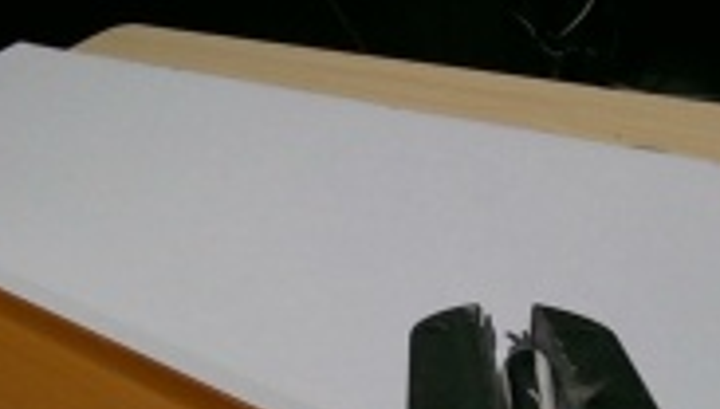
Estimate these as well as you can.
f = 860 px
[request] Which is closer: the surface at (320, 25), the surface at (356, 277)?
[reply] The surface at (356, 277)
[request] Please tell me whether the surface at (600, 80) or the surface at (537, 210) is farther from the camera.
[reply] The surface at (600, 80)
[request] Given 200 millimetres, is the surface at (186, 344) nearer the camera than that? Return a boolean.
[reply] False
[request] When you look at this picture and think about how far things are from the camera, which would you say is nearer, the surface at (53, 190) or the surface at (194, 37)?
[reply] The surface at (53, 190)
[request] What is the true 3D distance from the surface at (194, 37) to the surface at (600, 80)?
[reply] 1299 millimetres
